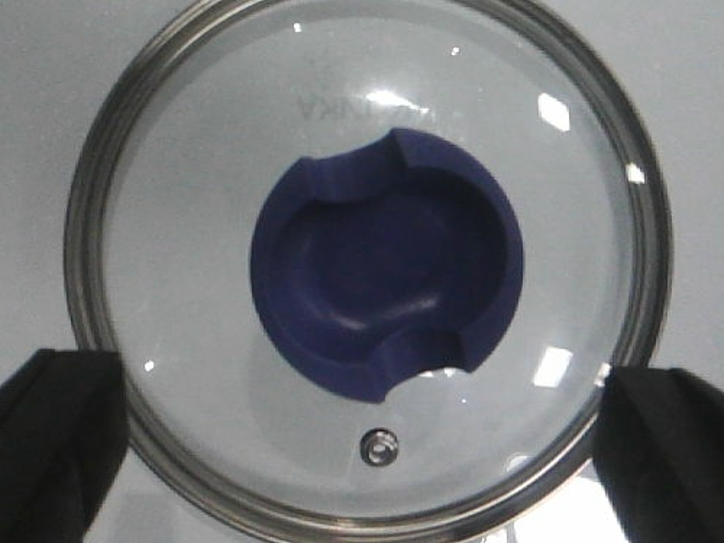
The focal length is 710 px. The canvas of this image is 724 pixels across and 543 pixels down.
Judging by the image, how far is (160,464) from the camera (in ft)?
0.68

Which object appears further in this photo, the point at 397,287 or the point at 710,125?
the point at 710,125

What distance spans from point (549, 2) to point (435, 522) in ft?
0.53

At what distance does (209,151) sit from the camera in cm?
21.3

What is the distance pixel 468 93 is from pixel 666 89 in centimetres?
6.1

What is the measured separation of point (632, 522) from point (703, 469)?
0.047ft

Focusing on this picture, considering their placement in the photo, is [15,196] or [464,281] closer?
[464,281]

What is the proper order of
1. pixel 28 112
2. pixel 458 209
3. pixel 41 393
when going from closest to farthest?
1. pixel 41 393
2. pixel 458 209
3. pixel 28 112

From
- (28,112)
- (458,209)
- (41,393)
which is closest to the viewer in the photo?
(41,393)

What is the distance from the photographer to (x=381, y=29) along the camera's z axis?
0.699 ft

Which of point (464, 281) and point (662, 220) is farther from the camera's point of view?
point (662, 220)

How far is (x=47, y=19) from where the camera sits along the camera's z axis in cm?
21.0

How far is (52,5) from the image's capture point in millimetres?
210

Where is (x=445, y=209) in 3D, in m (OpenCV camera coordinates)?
(0.019, -0.014, 0.164)

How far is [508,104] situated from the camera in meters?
0.21

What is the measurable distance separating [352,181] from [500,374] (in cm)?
8.9

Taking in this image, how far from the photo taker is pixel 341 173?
15.7 cm

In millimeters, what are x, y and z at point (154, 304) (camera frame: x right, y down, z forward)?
(-62, 10, 214)

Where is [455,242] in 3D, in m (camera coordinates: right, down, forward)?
(0.022, -0.007, 0.166)

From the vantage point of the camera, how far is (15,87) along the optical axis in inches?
8.27

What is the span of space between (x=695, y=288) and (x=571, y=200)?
4.7 centimetres

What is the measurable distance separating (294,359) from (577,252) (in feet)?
0.34

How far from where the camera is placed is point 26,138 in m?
0.21
